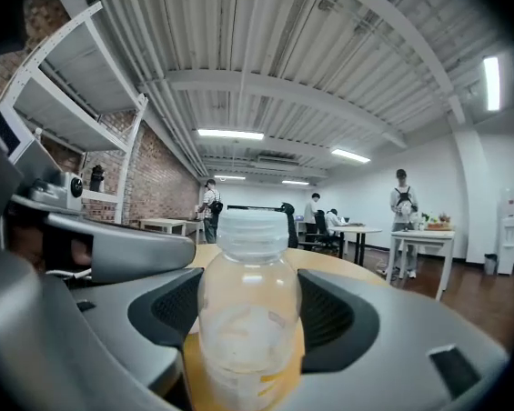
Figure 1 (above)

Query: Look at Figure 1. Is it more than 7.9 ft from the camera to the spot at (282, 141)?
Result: Yes
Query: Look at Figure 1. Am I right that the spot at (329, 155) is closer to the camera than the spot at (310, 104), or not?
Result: No
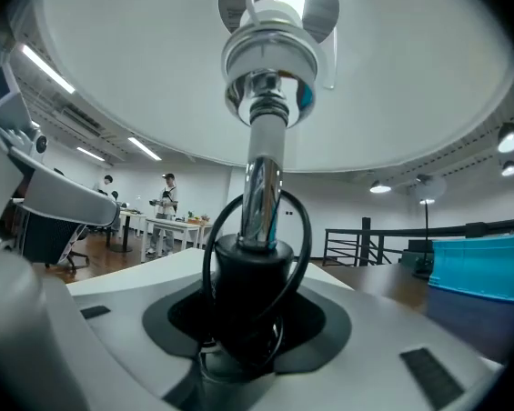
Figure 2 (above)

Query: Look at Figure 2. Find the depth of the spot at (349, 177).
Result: Its depth is about 13.8 ft.
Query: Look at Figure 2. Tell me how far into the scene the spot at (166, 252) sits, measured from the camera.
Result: Roughly 8.1 ft.
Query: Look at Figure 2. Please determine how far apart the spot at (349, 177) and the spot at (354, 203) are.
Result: Around 2.9 ft.
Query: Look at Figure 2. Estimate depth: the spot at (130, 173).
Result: Looks like 12.7 ft.
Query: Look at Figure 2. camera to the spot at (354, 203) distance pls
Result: The camera is 13.4 ft from the spot at (354, 203).
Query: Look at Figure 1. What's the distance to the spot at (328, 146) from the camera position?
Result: 11.7 ft, roughly.
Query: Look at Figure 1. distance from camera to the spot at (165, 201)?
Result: Around 8.9 ft.
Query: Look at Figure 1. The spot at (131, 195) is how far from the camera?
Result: 5.2 ft from the camera.
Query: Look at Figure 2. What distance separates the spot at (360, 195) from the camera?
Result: Around 13.6 ft.
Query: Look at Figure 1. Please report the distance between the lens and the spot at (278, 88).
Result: Approximately 5.2 ft.
